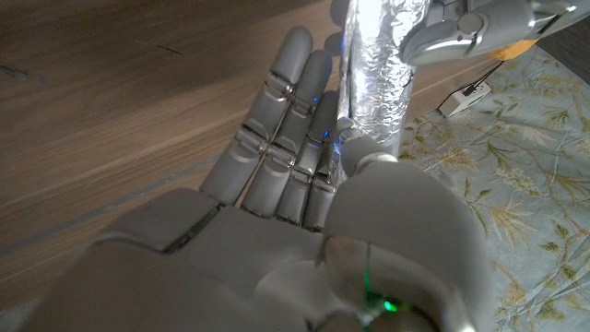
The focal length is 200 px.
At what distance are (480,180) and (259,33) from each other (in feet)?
2.130

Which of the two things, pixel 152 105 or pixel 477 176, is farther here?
pixel 477 176

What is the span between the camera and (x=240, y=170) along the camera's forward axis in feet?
0.338

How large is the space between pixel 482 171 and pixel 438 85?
253 millimetres

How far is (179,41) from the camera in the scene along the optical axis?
200 mm

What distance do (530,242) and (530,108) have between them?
0.450m

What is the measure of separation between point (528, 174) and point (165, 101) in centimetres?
84.3

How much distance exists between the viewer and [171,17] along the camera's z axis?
0.597 feet

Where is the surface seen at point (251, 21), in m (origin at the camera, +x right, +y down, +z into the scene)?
(-0.050, -0.147, 0.215)

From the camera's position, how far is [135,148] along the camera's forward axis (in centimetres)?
27.5

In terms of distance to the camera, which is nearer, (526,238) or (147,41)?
(147,41)

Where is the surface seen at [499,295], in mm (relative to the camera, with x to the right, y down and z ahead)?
(441, 249, 451)

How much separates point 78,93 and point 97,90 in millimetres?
14

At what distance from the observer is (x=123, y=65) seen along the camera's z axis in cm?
19.4

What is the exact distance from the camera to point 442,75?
54.3 cm

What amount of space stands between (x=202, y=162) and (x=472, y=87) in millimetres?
829

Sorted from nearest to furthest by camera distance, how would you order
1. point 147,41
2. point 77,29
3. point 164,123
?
point 77,29, point 147,41, point 164,123

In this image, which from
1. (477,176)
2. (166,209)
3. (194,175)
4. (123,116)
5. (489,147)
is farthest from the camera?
(489,147)

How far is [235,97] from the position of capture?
0.284 metres

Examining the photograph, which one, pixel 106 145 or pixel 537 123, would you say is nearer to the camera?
pixel 106 145

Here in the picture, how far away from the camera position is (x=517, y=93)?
2.274 feet

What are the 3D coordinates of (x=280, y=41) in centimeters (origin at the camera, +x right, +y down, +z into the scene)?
(-2.2, -14.8, 24.9)

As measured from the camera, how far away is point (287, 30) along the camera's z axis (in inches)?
9.51
